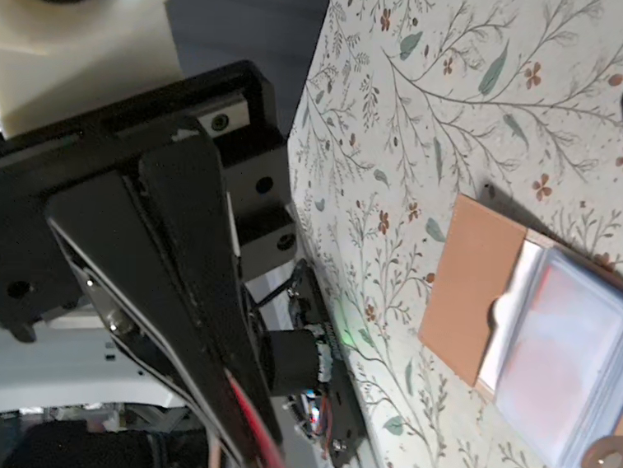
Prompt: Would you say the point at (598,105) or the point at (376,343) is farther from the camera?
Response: point at (376,343)

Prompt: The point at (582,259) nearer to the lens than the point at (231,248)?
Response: no

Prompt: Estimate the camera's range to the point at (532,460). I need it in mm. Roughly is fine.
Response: 307

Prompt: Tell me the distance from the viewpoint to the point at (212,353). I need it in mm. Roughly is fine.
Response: 133

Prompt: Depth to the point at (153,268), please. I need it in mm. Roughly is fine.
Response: 138

